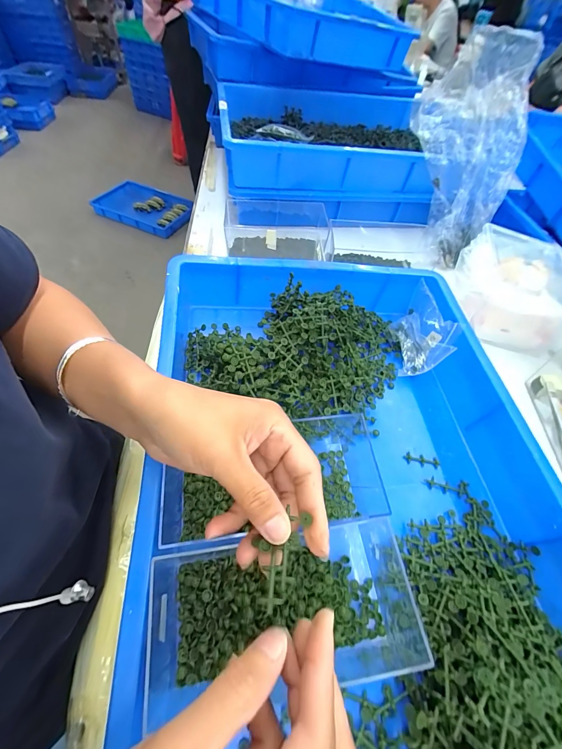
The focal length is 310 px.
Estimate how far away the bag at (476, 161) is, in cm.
55.1
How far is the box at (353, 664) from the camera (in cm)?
25.9
